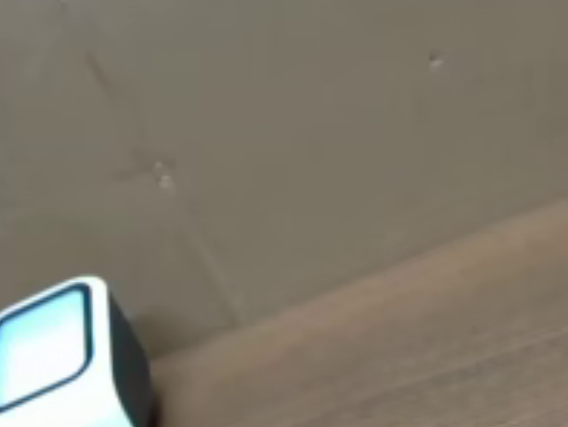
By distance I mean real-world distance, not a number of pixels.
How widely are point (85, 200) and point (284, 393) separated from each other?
0.663 feet

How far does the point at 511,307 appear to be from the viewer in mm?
519

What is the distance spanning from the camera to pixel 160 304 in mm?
675

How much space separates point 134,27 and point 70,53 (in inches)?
1.75

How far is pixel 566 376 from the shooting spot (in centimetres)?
43.5

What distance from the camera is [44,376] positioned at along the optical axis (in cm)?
54.5

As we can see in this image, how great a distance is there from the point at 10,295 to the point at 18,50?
0.176 meters

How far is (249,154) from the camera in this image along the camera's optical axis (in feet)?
2.061

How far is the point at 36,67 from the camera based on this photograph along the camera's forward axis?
2.033 ft

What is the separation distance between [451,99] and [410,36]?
48 millimetres

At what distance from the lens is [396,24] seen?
58.8cm

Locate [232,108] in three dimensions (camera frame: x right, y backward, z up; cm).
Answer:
(-3.1, -61.8, 6.7)

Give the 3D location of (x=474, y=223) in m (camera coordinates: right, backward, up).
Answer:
(0.131, -0.631, -0.007)

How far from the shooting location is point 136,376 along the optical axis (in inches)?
22.58

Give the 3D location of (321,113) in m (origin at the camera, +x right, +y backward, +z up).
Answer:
(0.026, -0.614, 0.063)

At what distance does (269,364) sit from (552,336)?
19.1 centimetres

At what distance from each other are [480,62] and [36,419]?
1.118 feet

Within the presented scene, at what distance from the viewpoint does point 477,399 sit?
1.484 ft
